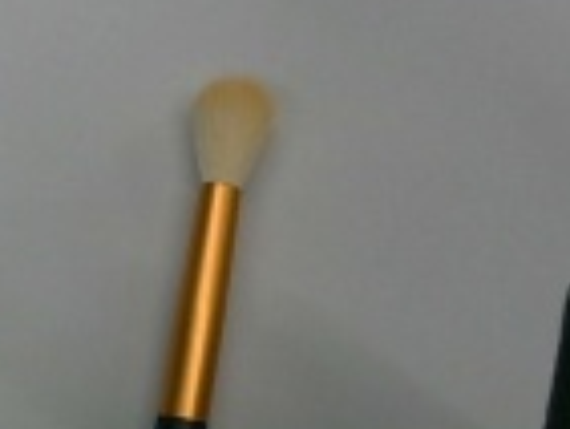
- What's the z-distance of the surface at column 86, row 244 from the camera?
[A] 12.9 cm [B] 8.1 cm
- A
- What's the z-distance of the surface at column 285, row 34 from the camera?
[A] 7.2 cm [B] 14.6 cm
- B
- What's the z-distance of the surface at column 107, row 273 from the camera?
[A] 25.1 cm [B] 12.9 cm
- B
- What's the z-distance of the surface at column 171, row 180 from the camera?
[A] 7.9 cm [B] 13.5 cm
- B
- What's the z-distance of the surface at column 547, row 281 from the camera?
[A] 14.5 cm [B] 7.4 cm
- A
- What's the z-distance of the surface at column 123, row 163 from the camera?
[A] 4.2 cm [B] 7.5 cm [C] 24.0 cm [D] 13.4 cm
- D
